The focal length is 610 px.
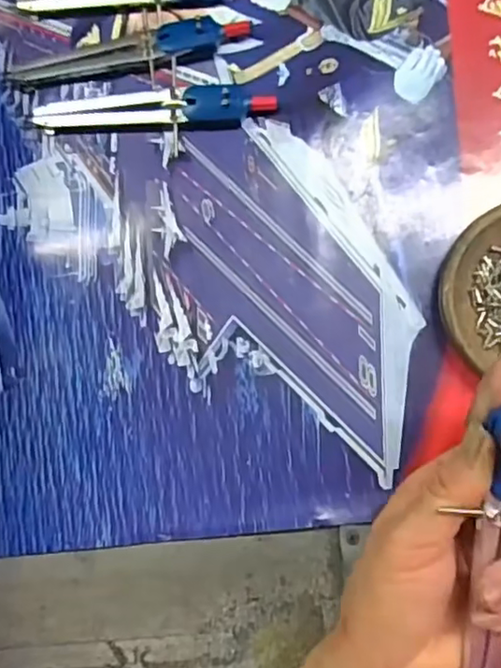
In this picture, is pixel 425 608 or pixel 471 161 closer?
pixel 425 608

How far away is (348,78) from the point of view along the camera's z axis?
36.1 centimetres

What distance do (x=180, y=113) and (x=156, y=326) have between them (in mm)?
128

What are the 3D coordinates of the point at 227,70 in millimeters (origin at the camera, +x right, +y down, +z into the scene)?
(-14, -161, 371)

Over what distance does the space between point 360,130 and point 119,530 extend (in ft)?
0.889

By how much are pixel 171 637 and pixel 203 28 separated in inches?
13.79

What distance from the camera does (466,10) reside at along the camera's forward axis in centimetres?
35.8

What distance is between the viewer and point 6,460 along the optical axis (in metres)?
0.364

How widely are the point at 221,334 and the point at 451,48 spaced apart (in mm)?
219

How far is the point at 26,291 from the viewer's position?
371 mm

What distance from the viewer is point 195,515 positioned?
1.141ft

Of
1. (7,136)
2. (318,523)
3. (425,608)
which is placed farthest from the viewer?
(7,136)

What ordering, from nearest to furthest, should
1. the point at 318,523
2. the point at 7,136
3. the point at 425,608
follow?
the point at 425,608, the point at 318,523, the point at 7,136

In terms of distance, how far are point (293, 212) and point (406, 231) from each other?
6.6 centimetres

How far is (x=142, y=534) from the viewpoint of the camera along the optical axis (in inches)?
13.80

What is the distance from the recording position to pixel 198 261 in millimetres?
363

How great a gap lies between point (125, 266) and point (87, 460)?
115 mm

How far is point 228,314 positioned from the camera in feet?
1.180

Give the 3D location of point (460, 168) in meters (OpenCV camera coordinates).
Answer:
(0.124, -0.098, 0.355)

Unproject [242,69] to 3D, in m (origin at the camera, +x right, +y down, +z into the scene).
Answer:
(-0.005, -0.161, 0.370)

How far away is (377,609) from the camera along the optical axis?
25.2cm

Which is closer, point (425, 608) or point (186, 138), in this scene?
point (425, 608)
